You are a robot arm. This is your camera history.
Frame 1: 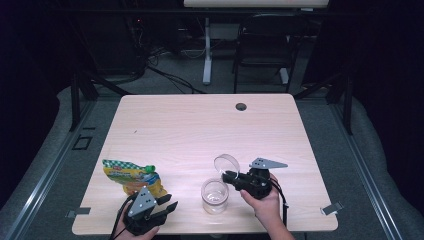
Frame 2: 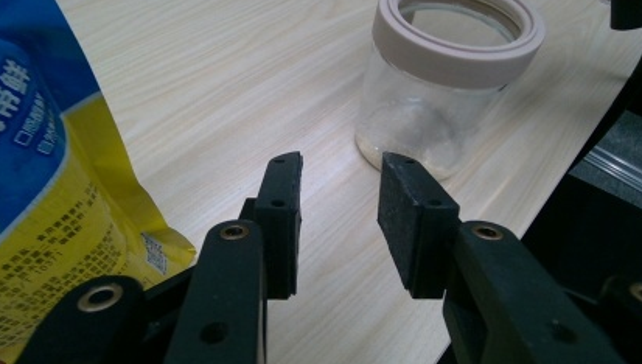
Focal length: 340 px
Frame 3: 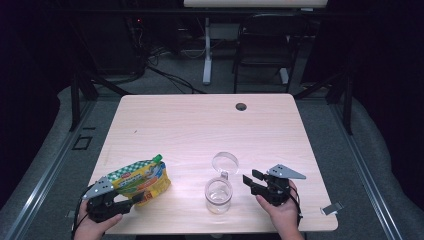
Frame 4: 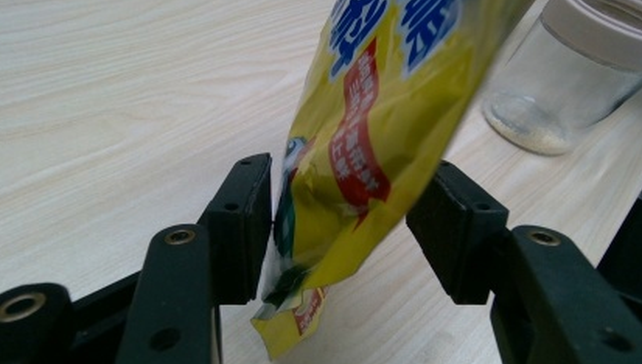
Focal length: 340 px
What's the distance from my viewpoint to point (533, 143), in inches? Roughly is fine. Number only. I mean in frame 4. 10
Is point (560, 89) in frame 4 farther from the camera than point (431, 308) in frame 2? Yes.
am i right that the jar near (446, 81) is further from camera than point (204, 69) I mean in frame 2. No.
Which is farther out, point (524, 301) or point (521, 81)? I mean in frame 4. point (521, 81)
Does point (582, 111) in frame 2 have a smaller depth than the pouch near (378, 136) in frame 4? No.
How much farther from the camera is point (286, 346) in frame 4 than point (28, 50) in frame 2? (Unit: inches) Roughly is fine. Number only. 3
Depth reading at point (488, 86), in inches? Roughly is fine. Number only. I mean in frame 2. 7
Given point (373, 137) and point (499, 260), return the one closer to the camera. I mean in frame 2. point (499, 260)
